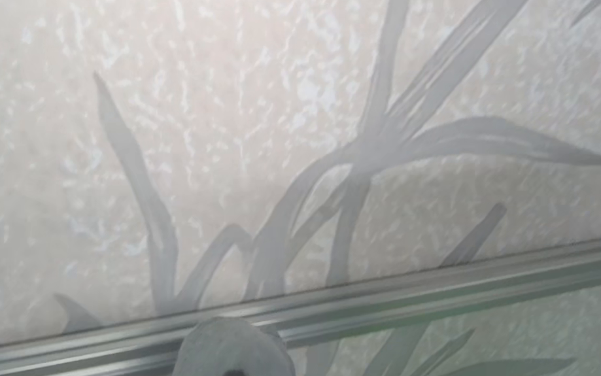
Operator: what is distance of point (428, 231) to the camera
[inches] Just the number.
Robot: 18.0
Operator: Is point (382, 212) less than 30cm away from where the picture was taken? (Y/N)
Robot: N
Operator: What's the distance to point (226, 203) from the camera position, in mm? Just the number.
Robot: 378
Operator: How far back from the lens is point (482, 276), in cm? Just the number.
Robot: 46.2
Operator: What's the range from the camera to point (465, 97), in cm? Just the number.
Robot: 42.5
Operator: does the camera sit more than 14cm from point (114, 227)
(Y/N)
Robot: Y
